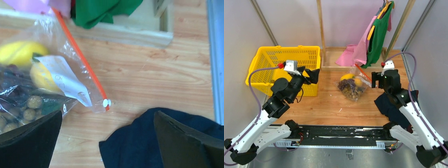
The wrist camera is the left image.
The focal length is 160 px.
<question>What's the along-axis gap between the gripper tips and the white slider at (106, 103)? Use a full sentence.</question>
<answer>Measured along the approach axis, the fingertips are short of the white slider at (106, 103) by 10.3 cm.</answer>
